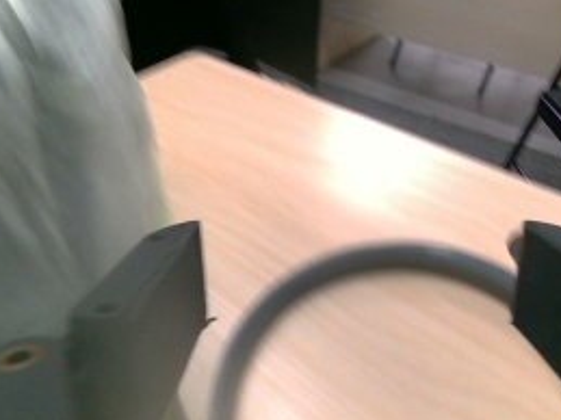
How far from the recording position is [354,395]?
303 millimetres

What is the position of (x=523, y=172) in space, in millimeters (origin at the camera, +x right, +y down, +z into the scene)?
(790, -124, 1469)

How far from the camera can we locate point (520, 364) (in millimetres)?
306

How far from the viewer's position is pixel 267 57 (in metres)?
1.724

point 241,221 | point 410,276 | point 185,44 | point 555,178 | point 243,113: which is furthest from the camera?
point 185,44

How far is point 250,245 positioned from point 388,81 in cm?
171.0

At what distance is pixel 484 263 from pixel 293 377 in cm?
17.1

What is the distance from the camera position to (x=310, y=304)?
0.361 m

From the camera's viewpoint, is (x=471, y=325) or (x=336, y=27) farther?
(x=336, y=27)

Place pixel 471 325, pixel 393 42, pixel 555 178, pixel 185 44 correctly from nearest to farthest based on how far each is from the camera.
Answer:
1. pixel 471 325
2. pixel 555 178
3. pixel 185 44
4. pixel 393 42

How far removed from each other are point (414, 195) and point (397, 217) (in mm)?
36

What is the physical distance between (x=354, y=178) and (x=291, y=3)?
122.0 cm

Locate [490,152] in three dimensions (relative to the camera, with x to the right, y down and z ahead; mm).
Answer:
(716, -196, 1549)

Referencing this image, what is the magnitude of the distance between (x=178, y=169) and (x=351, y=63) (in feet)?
5.767

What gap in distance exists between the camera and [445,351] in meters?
0.320

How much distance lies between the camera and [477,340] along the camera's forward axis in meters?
0.323

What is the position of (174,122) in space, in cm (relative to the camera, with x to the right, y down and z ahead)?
(-12.4, -10.4, 57.3)

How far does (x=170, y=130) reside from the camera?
22.07 inches

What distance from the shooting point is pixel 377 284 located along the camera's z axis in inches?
14.54

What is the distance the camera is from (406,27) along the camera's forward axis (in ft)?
5.392

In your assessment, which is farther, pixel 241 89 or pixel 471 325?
pixel 241 89

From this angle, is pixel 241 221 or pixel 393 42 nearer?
pixel 241 221

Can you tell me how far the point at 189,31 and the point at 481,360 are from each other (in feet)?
5.791
